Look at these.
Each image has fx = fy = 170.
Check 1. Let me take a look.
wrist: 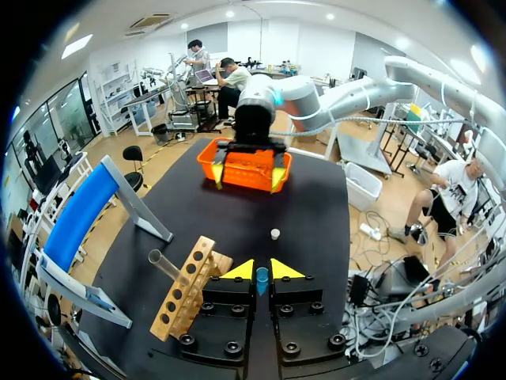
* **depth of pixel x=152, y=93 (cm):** 210
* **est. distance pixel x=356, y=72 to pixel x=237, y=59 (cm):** 349
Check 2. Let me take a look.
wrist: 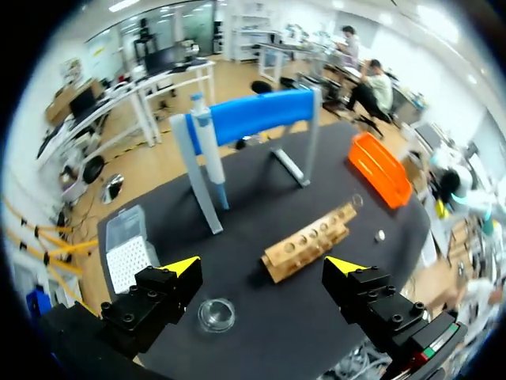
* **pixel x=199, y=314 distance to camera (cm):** 23
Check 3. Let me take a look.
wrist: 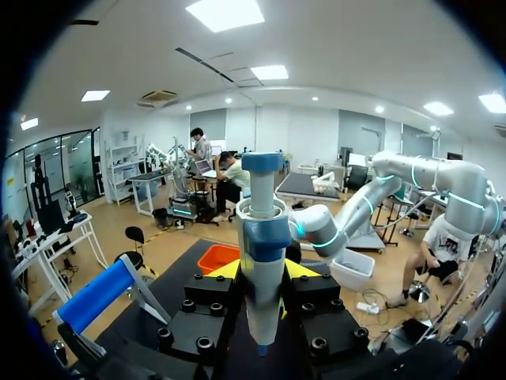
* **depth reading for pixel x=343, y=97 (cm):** 305
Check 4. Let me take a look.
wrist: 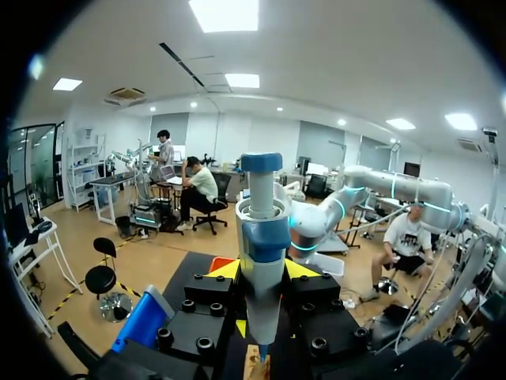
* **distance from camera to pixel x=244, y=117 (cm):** 471
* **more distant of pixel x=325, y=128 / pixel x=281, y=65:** pixel x=325, y=128
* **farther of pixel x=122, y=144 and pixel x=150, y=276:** pixel x=122, y=144
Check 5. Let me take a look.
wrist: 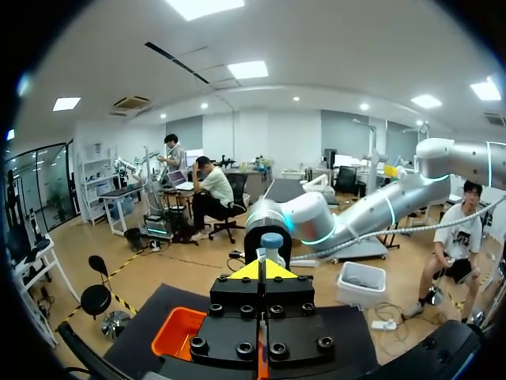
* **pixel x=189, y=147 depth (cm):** 515
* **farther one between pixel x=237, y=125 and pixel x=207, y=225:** pixel x=237, y=125
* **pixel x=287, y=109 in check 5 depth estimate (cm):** 443
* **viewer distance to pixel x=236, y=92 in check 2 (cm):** 226
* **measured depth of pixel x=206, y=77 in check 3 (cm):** 249
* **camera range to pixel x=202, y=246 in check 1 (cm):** 32
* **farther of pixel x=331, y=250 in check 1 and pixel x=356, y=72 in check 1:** pixel x=356, y=72 in check 1
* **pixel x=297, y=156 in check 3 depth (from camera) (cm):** 501
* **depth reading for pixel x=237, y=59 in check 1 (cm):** 374
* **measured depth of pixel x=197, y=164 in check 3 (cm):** 254
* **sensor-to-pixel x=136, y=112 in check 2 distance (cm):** 112
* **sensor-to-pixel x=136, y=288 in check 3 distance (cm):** 36
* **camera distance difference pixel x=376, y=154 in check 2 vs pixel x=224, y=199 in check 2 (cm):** 25
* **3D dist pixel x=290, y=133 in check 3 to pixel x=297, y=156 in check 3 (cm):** 74
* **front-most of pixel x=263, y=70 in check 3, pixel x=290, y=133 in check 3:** pixel x=263, y=70 in check 3
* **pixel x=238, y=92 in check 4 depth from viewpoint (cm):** 320
